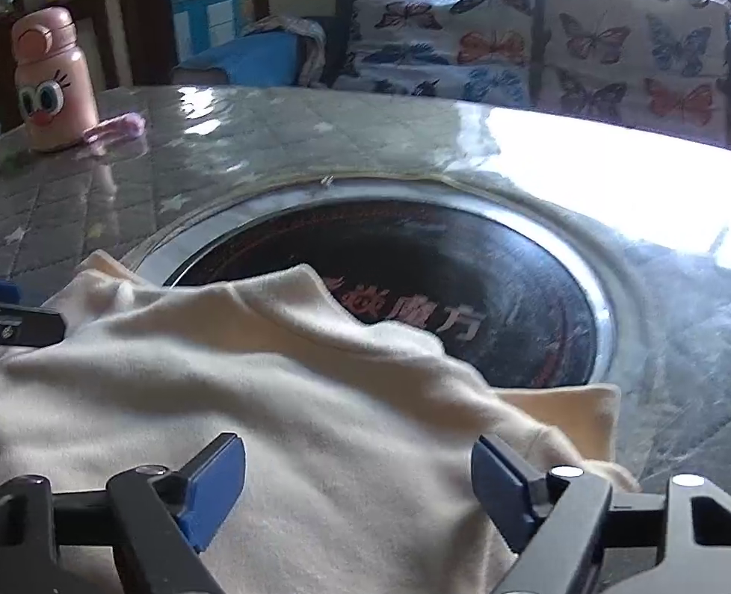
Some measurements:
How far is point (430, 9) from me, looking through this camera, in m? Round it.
1.59m

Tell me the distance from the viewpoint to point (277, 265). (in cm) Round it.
32cm

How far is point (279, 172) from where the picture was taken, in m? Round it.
0.42m

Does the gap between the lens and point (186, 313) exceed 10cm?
yes

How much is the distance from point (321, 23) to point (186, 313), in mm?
1821mm

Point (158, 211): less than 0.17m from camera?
no

